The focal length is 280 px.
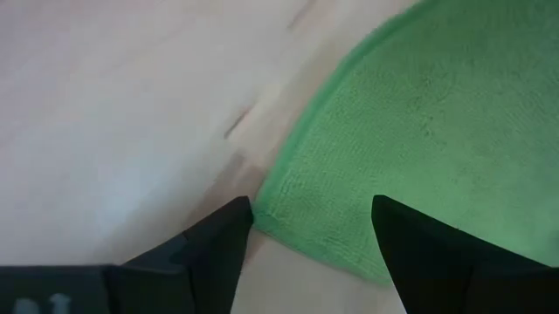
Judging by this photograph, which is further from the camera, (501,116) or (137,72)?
(501,116)

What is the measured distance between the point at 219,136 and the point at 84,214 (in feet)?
0.165

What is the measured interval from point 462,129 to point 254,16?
4.48 inches

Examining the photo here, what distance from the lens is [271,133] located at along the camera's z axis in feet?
0.375

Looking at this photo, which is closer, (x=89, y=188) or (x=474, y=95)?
(x=89, y=188)

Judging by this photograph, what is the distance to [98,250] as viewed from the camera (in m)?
0.088

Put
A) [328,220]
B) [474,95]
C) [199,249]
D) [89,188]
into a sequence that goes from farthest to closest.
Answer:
[474,95], [328,220], [89,188], [199,249]

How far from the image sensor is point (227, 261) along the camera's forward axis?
81 mm

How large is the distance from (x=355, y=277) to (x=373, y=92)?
0.269 feet

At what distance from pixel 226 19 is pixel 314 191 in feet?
0.262

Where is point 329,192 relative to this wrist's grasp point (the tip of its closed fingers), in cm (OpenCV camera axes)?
(1.0, -0.5, 0.8)

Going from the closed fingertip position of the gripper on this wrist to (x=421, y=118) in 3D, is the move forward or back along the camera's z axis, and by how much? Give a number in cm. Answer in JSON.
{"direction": "forward", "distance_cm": 2.5}

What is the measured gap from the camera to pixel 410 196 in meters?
0.129

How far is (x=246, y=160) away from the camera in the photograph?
109 millimetres

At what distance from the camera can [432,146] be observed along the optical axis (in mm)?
135

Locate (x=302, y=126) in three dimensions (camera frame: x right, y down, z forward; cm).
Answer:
(0.9, -1.4, 11.9)

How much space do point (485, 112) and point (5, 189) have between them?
19.9cm

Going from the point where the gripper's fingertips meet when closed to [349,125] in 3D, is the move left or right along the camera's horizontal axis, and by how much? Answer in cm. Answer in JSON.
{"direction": "right", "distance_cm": 2.0}

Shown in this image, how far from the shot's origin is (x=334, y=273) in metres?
0.112

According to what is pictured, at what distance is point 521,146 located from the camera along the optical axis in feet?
0.481

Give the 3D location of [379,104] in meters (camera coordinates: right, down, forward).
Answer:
(0.045, -0.026, 0.131)

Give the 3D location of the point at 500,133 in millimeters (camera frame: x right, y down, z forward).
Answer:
(113, -13, 145)

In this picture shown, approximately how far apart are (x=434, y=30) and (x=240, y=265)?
148 millimetres

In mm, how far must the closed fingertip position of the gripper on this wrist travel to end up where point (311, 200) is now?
6

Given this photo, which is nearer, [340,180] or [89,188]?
[89,188]

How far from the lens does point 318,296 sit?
108mm

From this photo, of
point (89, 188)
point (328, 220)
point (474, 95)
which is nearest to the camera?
point (89, 188)
